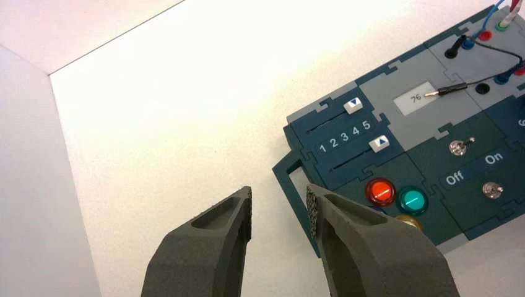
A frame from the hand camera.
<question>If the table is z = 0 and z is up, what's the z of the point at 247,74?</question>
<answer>0.000 metres</answer>
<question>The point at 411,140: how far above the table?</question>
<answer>0.088 metres</answer>
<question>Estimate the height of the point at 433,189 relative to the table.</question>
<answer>0.088 metres</answer>
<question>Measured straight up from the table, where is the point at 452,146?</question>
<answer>0.089 metres</answer>
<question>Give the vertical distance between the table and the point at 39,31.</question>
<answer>0.085 metres</answer>
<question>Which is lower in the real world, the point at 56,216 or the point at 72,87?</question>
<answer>the point at 72,87</answer>
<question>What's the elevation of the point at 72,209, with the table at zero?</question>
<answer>0.016 metres</answer>
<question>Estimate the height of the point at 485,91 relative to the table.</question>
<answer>0.090 metres</answer>
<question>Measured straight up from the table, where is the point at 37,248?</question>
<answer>0.084 metres</answer>
